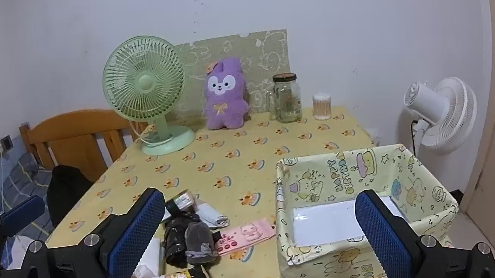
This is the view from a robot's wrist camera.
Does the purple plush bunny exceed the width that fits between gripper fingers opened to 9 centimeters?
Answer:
Yep.
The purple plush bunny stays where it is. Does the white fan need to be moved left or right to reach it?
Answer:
left
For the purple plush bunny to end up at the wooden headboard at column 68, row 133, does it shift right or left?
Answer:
left
